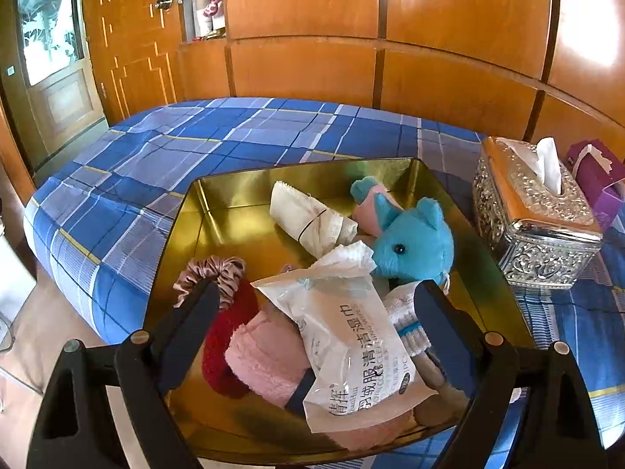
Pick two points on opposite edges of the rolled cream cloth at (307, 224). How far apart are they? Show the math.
True size ≈ 4.4 cm
Endpoints: (297, 242), (321, 202)
Size in pixels = sqrt((321 - 297)^2 + (242 - 202)^2) = 47 px
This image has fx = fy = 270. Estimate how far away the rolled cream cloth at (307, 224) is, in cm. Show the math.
Distance = focal length * true size / size in pixels = 270 * 4.4 / 47 = 25.3 cm
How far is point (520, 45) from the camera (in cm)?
36.6
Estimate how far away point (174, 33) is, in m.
0.963
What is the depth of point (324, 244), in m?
0.231
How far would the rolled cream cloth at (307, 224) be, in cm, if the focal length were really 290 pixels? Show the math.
Distance = focal length * true size / size in pixels = 290 * 4.4 / 47 = 27.1 cm
